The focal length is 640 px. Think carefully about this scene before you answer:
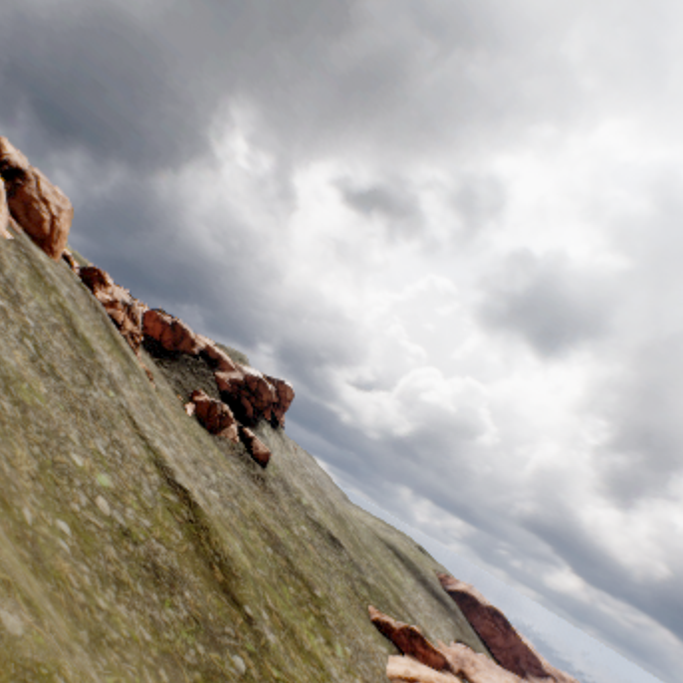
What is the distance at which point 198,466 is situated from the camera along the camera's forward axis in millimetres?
61706

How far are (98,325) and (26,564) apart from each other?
37552mm

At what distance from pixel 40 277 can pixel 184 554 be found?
88.2 feet

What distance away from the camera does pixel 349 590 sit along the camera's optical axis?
244ft

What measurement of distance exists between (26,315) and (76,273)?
84.6ft

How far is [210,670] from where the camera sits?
3373cm

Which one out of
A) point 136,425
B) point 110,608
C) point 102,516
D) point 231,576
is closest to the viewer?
point 110,608

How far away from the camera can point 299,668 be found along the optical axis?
146 ft

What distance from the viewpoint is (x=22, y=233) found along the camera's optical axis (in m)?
56.7

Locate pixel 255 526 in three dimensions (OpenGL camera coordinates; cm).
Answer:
(-904, -1928, -6310)

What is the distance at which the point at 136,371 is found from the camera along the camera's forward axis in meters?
60.6

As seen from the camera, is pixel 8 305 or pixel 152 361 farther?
pixel 152 361

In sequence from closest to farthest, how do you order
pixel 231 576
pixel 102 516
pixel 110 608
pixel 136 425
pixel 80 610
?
pixel 80 610 < pixel 110 608 < pixel 102 516 < pixel 231 576 < pixel 136 425

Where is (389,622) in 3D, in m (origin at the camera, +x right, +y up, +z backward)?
(5.58, -34.15, -73.87)

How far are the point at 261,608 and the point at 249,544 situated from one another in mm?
11817

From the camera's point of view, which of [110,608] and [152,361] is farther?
[152,361]

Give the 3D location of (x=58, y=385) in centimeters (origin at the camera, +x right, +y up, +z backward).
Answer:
(-1945, -307, -4168)

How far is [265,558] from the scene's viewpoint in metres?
58.6

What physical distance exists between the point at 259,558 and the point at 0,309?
103ft

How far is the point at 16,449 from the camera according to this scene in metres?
30.6

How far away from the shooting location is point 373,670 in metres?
58.9

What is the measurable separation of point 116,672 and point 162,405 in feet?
132

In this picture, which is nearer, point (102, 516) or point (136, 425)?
point (102, 516)
